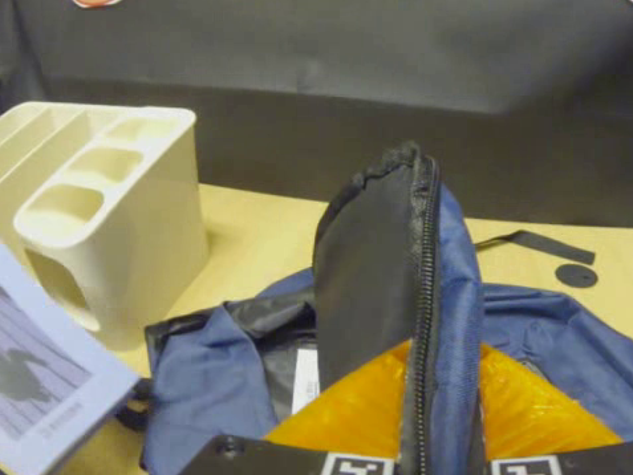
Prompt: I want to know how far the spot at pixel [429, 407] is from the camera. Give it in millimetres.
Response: 86 mm.

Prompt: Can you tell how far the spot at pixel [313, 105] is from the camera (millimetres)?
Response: 595 mm.

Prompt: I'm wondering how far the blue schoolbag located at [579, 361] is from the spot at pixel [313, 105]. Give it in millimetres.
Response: 496 mm.

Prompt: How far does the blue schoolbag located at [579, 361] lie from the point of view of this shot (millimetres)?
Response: 290 mm.

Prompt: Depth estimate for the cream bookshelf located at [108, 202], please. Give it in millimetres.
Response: 330 mm.

